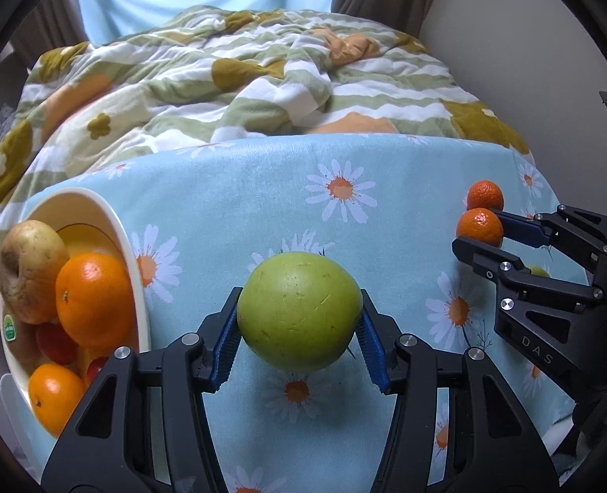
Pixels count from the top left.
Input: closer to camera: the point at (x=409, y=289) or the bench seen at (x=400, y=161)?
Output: point at (x=409, y=289)
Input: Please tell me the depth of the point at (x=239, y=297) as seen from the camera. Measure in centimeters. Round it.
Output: 10
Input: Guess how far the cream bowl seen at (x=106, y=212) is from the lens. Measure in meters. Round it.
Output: 0.11
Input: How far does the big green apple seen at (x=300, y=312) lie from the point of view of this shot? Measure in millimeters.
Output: 83
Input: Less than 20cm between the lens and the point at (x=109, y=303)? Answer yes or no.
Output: Yes.
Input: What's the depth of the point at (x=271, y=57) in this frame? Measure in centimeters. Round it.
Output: 49
